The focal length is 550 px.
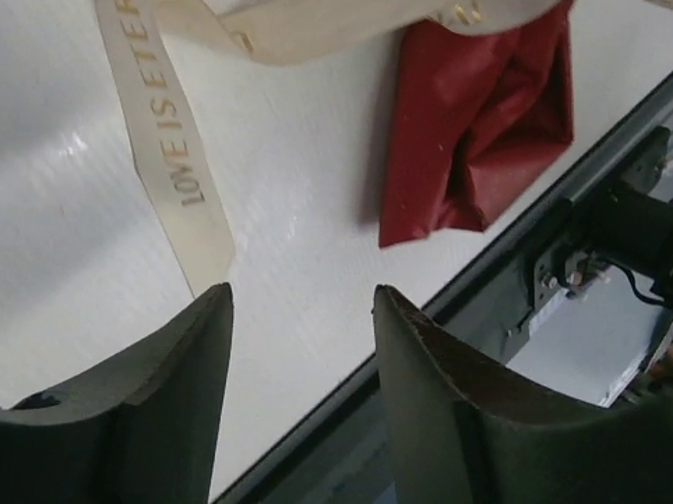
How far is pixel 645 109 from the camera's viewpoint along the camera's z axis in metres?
0.476

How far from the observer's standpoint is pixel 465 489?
0.062m

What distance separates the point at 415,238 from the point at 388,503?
299mm

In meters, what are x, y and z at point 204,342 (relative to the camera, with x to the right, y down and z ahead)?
(-0.026, 0.018, 0.106)

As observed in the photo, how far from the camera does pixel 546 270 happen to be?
463 millimetres

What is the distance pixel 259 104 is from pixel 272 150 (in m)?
0.022

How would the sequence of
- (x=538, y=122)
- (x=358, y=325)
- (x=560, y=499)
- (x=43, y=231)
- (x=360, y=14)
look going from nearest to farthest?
1. (x=560, y=499)
2. (x=43, y=231)
3. (x=360, y=14)
4. (x=538, y=122)
5. (x=358, y=325)

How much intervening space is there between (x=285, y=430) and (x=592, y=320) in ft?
1.452

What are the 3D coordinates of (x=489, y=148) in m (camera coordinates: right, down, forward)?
(0.071, -0.048, 0.257)

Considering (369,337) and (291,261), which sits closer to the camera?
(291,261)

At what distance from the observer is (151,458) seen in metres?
0.071

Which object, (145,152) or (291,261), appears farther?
(291,261)

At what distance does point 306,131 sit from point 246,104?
35 millimetres

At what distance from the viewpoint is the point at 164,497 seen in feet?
0.252

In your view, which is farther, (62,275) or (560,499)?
(62,275)

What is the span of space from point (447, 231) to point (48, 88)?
0.251m

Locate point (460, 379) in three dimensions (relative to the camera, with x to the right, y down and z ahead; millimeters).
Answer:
(19, 19, 85)

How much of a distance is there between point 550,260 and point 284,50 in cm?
32.9

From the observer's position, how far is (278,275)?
0.269 metres

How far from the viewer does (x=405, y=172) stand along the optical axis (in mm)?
269

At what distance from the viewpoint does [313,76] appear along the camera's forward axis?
227 millimetres

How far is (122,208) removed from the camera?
0.647ft

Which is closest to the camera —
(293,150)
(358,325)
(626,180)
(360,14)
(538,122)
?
(360,14)
